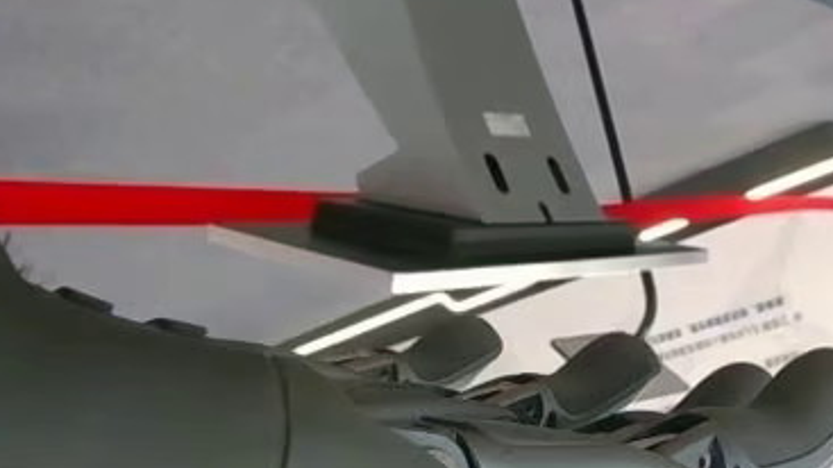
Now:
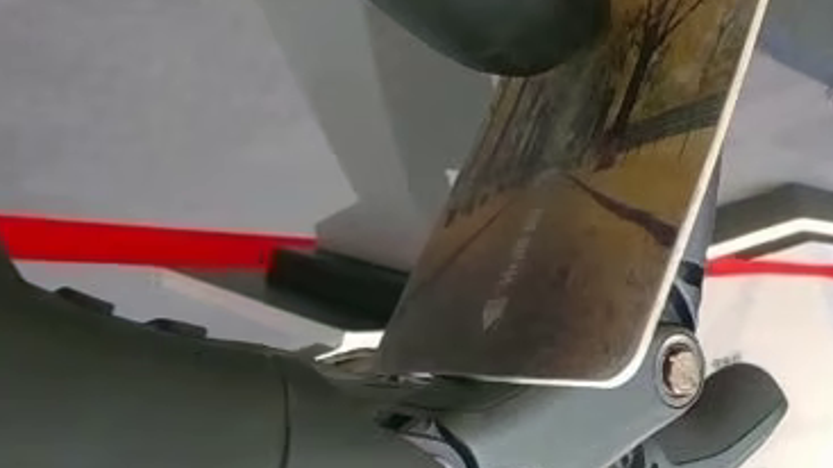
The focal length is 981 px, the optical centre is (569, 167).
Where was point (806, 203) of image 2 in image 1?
out of view
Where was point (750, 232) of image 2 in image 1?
[788, 173]
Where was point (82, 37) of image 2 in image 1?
[114, 13]
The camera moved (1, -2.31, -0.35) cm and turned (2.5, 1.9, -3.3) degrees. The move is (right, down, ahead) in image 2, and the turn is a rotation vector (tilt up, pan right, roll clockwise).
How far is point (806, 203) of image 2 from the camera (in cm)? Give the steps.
Same point in image 1: out of view, so can't triangulate
Estimated depth ≈ 543.0 cm
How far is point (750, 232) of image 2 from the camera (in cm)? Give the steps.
Same point in image 1: (788, 173)
Lens distortion: small
Corrected for the turn = (788, 173) rotated by (-2.5, -1.9, 3.3) degrees = (752, 227)
Shift in y = 227 - 232 = -5 px, too small to triangulate
Estimated depth ≈ 536.1 cm
